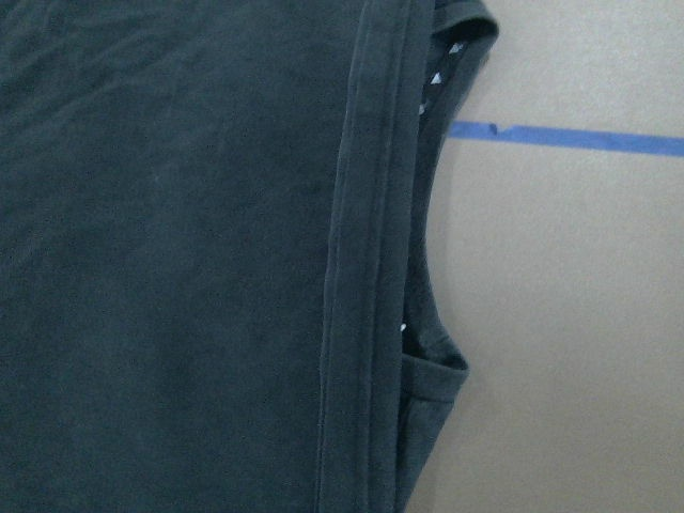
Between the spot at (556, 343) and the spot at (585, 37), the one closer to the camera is the spot at (556, 343).
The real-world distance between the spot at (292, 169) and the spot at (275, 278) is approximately 5.9 cm.
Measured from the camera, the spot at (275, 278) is 24.6 cm away.
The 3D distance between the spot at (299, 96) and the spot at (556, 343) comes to 18.1 cm.
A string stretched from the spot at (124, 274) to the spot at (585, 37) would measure 27.4 cm.
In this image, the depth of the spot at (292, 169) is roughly 25.9 cm.
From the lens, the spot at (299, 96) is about 27.0 cm away.
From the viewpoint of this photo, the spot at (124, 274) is 26.0 cm away.
